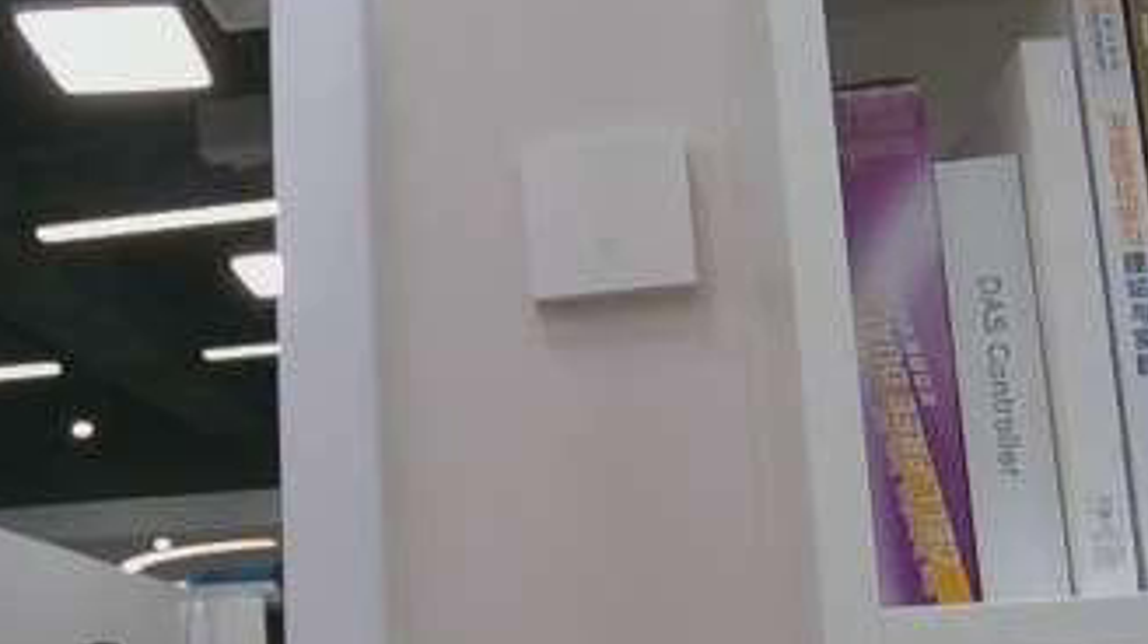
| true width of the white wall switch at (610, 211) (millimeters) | 86 |
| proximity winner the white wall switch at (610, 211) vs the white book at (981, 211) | white book |
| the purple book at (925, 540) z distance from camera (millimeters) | 487 |
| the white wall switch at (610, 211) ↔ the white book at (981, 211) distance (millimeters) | 243 |
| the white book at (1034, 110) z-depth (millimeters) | 495 |
